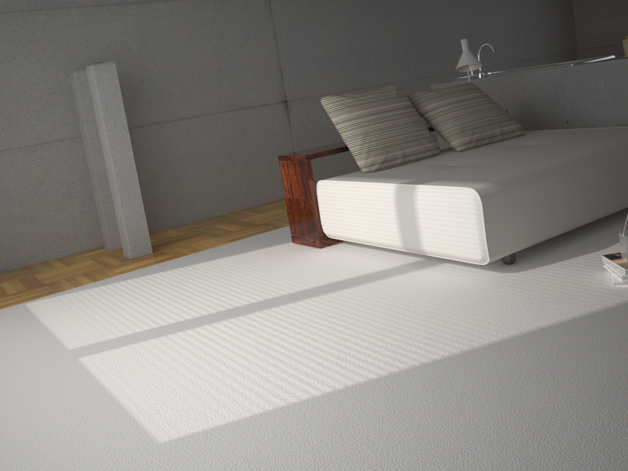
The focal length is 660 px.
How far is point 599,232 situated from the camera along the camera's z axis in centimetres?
425

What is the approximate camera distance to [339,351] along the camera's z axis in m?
3.05

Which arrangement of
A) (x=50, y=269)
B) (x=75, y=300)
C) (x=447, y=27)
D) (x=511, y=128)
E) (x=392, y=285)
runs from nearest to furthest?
(x=392, y=285), (x=75, y=300), (x=511, y=128), (x=50, y=269), (x=447, y=27)

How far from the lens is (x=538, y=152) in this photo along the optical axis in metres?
4.48

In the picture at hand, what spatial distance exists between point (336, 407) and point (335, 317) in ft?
3.17

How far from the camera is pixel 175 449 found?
2420 mm

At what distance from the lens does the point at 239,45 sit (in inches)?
277

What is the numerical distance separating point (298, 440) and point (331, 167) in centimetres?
573

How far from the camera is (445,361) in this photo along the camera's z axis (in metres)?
2.78

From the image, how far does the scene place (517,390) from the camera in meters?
2.46

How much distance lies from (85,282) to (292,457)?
10.9 feet

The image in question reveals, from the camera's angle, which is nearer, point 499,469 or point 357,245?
point 499,469

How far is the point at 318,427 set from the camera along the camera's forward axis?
2.42 metres

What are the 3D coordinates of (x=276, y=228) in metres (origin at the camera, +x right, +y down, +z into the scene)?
(-0.34, -0.07, 5.97)

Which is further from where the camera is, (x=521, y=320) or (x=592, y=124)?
(x=592, y=124)

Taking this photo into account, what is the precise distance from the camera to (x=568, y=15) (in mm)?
10088

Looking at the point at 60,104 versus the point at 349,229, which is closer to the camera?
the point at 349,229

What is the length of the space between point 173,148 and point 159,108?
44 centimetres

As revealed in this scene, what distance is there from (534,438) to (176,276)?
3201mm

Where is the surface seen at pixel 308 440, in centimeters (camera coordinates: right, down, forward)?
(-2, 71, 235)

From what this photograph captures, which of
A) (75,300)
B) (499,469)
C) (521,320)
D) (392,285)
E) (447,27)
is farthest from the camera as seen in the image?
(447,27)

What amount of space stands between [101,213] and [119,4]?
2088mm

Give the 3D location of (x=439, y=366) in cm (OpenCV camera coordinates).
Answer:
(51, 53, 275)
